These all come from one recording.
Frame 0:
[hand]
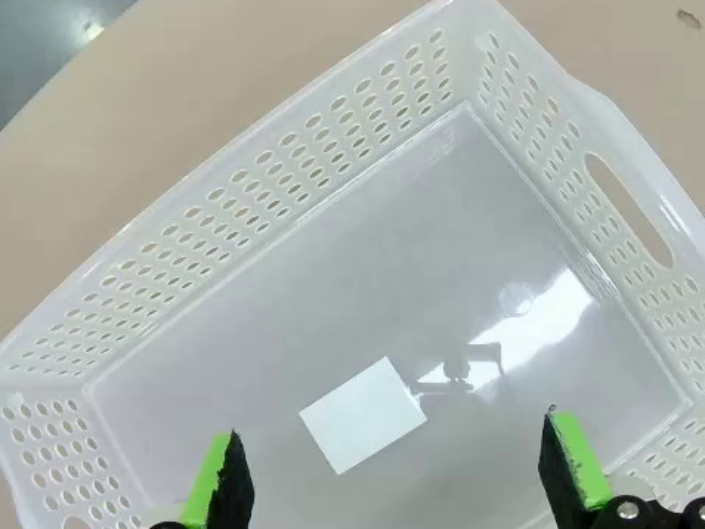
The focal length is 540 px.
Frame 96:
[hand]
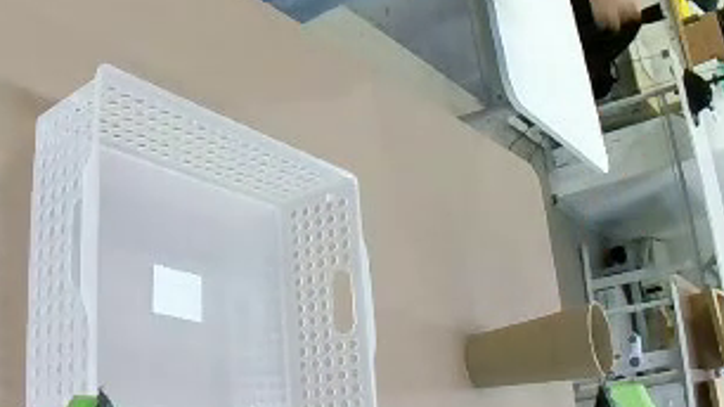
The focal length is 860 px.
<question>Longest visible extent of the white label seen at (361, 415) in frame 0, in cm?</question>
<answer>5 cm</answer>
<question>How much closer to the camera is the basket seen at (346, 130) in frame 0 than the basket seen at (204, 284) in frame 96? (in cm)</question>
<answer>41 cm</answer>
